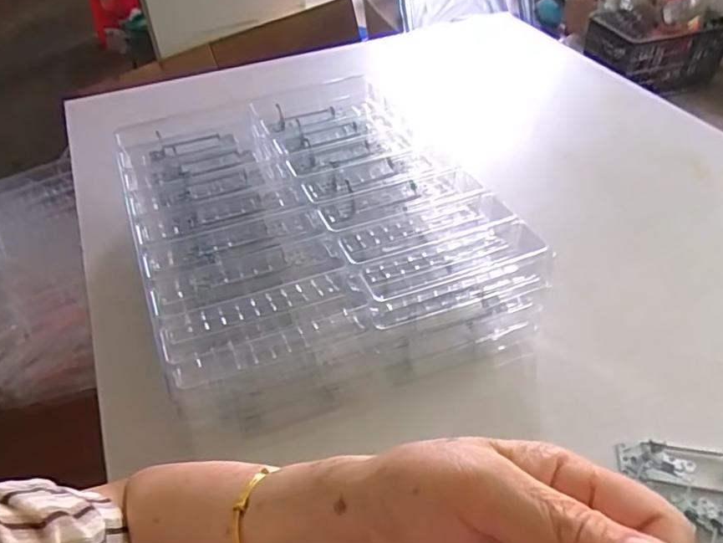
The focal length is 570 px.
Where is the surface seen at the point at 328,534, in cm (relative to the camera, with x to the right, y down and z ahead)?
(-1.5, 11.7, 24.8)

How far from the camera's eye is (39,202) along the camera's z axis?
102.5cm

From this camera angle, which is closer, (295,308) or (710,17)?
(295,308)

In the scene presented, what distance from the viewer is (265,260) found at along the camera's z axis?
539mm

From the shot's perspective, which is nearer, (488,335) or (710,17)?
(488,335)

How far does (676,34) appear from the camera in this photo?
2182 mm

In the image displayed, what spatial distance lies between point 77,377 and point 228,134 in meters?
0.462

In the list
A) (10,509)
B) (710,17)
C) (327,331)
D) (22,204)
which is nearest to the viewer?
(10,509)

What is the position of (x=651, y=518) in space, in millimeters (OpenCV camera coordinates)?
(98, 84, 190)

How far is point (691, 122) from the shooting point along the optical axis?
891 mm

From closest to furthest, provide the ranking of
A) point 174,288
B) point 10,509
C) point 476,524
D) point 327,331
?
point 476,524, point 10,509, point 327,331, point 174,288

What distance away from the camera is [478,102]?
4.034 feet

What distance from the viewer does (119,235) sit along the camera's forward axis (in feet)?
2.413

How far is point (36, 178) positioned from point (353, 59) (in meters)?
0.656

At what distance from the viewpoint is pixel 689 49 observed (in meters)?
2.213

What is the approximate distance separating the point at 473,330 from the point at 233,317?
219 mm

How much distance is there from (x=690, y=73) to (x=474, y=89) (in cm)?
157.1

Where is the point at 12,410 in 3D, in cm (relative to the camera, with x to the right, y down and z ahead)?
(-54.1, 21.5, 86.5)

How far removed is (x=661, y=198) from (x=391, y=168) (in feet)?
1.071

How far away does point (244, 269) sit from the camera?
540 mm

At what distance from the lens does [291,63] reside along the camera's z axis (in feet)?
3.926

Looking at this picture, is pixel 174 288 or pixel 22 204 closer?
pixel 174 288

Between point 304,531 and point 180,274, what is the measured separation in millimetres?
330
